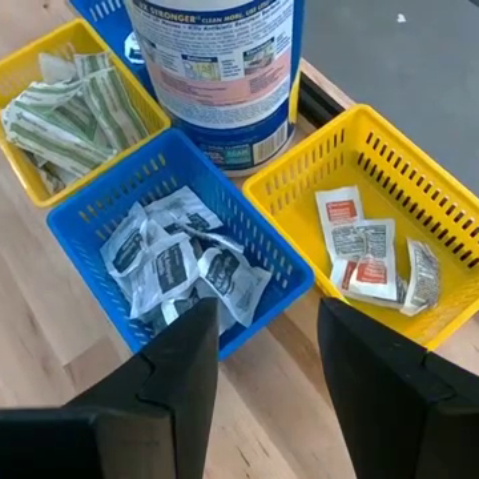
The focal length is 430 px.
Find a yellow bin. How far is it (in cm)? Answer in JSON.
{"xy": [355, 152], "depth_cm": 33.6}
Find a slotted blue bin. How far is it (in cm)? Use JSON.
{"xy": [166, 166], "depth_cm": 32.8}
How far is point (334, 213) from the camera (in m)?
0.330
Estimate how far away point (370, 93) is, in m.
1.451
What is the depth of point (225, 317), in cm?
28.8
